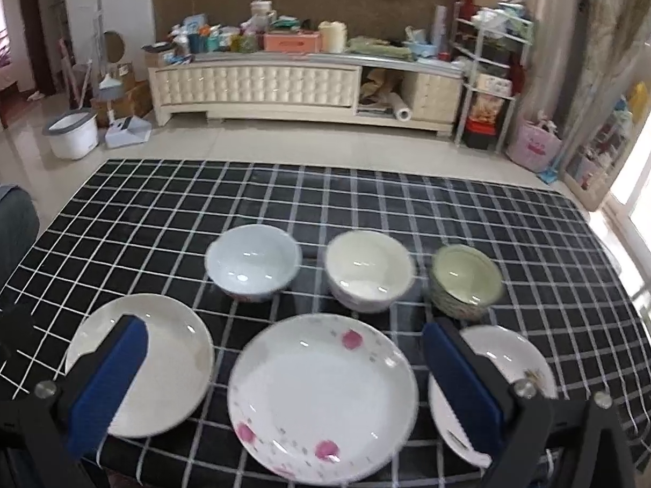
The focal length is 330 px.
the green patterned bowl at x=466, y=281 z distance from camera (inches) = 15.4
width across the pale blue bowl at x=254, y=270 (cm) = 11.2
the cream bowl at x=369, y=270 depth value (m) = 0.408
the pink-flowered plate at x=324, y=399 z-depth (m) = 0.295
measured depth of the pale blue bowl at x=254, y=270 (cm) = 40.7
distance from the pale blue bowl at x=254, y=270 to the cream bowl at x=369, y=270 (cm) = 14.7
